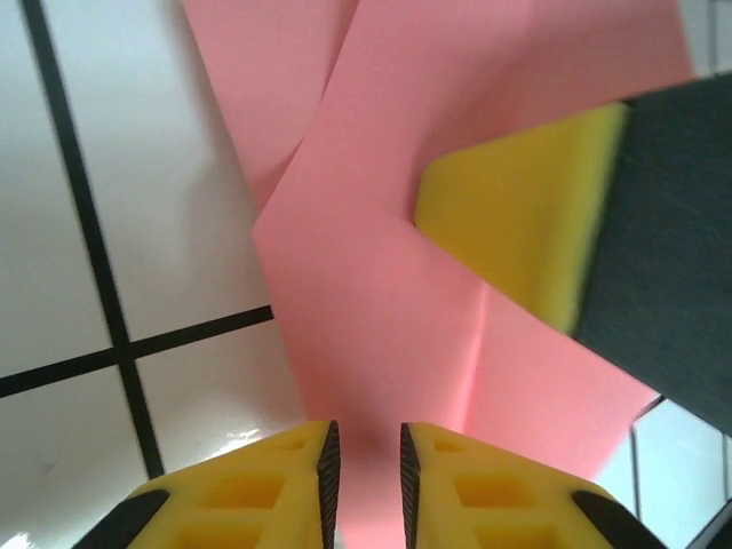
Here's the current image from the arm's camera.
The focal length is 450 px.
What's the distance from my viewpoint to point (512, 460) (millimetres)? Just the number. 73
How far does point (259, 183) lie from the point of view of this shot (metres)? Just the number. 0.11
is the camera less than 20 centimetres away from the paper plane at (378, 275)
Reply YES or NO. YES
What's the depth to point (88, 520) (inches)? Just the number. 4
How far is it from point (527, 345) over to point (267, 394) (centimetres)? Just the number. 8
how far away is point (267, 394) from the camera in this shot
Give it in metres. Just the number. 0.12
